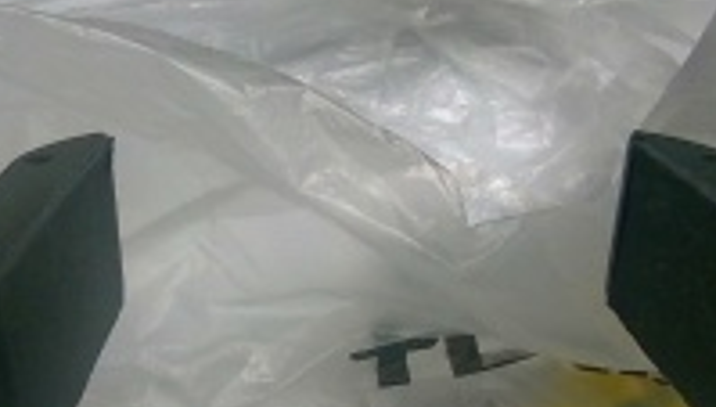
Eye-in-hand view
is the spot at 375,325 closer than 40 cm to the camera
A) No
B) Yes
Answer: B
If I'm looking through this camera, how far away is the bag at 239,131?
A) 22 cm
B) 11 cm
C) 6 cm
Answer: B
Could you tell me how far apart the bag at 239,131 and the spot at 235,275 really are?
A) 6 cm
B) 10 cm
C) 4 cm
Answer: C
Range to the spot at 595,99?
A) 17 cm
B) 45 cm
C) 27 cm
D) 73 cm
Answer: C
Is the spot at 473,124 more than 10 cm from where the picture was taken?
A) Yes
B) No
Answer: A
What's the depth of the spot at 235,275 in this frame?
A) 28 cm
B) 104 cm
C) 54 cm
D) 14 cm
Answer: D
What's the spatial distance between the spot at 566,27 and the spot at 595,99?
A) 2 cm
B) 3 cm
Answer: B
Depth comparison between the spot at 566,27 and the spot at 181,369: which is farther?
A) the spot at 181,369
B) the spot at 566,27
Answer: B
